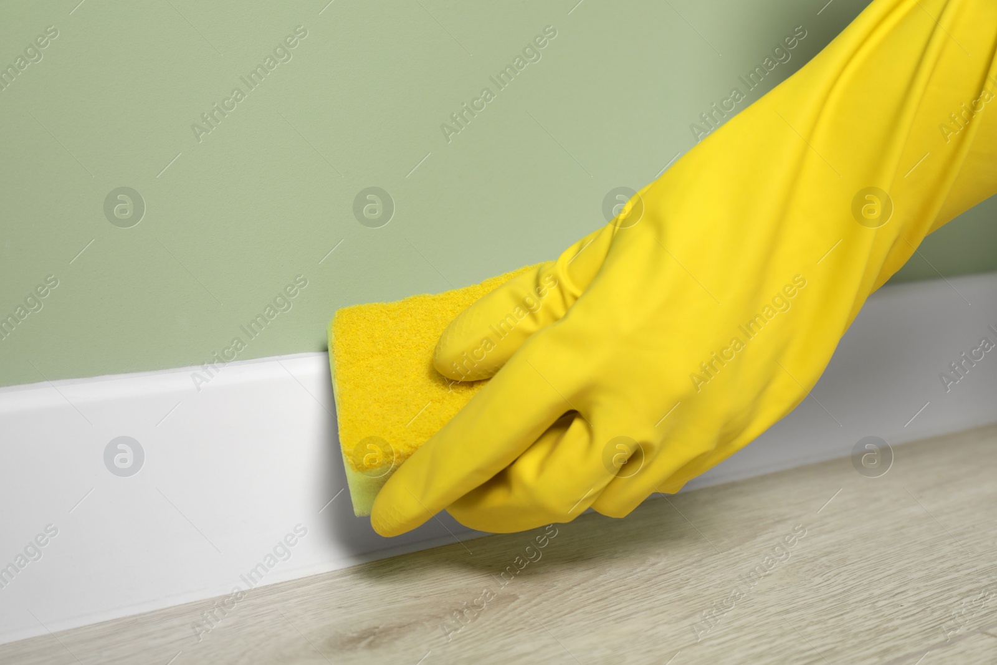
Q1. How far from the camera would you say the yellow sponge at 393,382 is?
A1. Approximately 315 mm.

